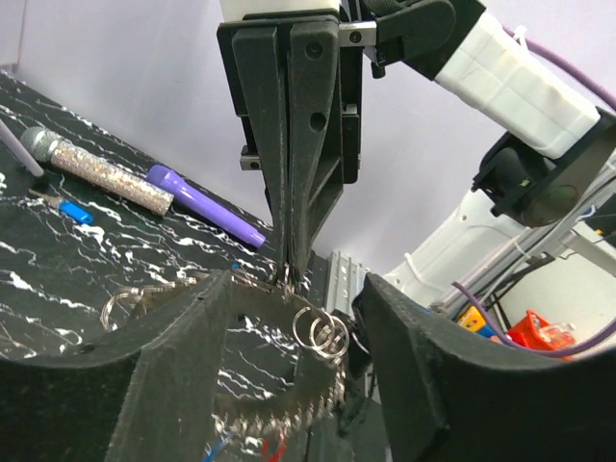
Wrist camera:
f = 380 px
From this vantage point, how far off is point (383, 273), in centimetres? Approx. 87 centimetres.
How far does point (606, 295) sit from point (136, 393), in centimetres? Approx. 313 centimetres.
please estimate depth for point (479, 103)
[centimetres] Approx. 32 centimetres.
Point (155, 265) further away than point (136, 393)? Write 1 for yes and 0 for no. 1
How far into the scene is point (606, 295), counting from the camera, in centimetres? Approx. 243 centimetres.
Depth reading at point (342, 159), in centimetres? Approx. 23 centimetres.
